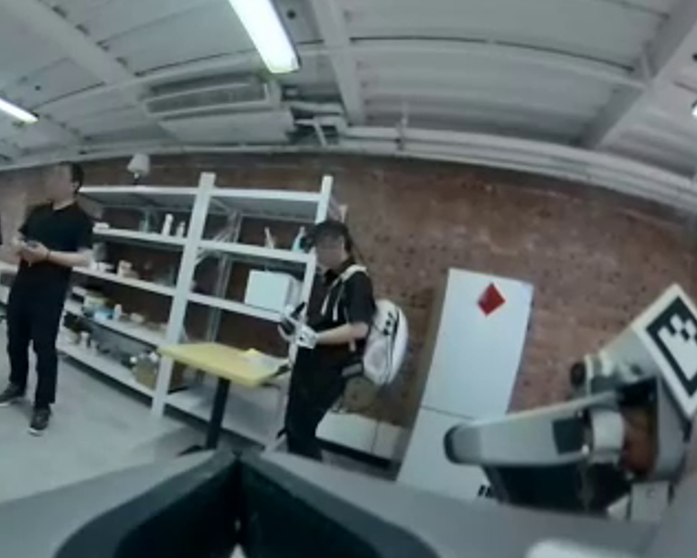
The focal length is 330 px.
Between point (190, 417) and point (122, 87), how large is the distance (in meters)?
2.805

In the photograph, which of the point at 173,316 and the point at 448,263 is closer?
the point at 173,316

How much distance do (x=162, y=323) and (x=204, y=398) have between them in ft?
2.994

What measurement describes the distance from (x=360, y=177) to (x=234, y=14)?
1517 mm

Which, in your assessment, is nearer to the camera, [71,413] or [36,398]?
[36,398]

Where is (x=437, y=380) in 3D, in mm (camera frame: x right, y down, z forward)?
(517, 557, 1891)

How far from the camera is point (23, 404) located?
131.0cm

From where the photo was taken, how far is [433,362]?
190.9cm

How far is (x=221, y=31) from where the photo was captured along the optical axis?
180.2 cm

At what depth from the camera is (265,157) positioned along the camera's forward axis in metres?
2.856

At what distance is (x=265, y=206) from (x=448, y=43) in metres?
1.615

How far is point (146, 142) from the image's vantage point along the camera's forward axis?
303.4 centimetres

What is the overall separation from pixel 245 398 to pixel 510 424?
2.686 metres

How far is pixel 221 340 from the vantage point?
2592 millimetres

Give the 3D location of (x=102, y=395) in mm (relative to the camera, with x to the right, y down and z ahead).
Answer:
(-1816, 920, 1941)

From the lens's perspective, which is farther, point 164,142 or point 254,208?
point 164,142

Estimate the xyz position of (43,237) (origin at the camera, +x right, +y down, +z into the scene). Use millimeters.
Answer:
(-1627, -264, 1281)

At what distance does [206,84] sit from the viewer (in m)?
2.166

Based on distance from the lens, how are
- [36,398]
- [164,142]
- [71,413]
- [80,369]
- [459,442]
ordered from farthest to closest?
[164,142] > [80,369] > [71,413] > [36,398] > [459,442]

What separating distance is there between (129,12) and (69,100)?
1538 millimetres

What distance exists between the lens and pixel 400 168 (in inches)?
106.27

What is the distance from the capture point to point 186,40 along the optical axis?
6.056 ft

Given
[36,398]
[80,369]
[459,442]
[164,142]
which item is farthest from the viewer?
[164,142]
